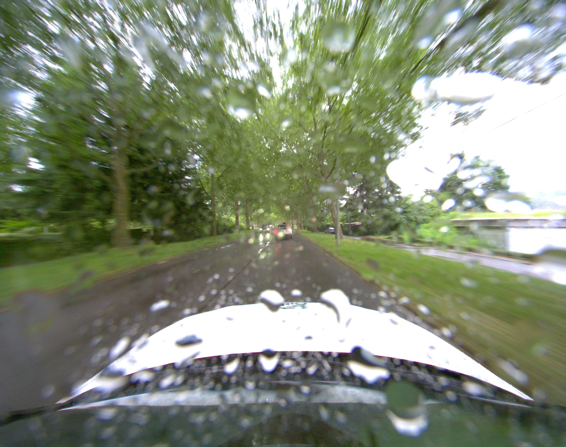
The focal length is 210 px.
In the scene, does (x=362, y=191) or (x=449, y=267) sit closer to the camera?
(x=449, y=267)

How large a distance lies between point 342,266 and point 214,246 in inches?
431

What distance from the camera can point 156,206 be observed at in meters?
21.3

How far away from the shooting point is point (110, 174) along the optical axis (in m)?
16.7

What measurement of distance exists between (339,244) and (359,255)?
506 cm

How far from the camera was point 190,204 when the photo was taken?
25.9 metres

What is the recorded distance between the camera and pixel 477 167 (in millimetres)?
34382

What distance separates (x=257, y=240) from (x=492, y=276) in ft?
55.9

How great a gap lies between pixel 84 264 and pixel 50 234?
8662 millimetres

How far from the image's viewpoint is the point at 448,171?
131 feet

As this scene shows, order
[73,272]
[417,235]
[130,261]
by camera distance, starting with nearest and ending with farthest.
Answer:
1. [73,272]
2. [130,261]
3. [417,235]

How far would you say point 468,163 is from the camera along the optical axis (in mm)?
35627

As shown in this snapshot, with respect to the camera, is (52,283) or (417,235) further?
(417,235)

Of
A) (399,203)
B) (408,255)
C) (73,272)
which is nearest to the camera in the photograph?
(73,272)

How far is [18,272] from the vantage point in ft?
21.3

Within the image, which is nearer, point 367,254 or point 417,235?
point 367,254

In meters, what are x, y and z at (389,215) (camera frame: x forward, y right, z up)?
(28.59, 13.87, 0.88)

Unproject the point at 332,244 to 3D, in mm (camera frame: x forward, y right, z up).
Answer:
(13302, 2881, -1388)

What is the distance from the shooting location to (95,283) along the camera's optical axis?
5856 millimetres

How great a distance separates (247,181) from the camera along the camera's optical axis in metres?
27.7

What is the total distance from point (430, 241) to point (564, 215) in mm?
10267

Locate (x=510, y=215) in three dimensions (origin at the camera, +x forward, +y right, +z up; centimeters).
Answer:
(1847, 1947, 54)

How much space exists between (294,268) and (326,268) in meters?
1.10
